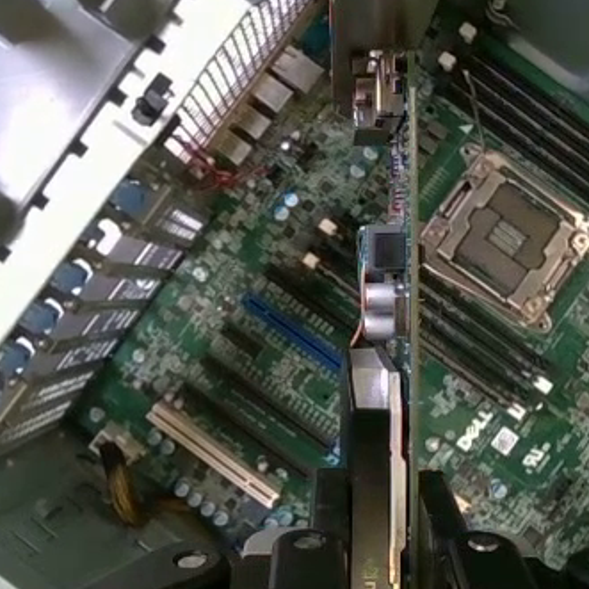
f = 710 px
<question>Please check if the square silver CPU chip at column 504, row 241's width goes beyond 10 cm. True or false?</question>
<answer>False</answer>
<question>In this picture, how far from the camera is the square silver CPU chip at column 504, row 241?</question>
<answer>0.40 m</answer>
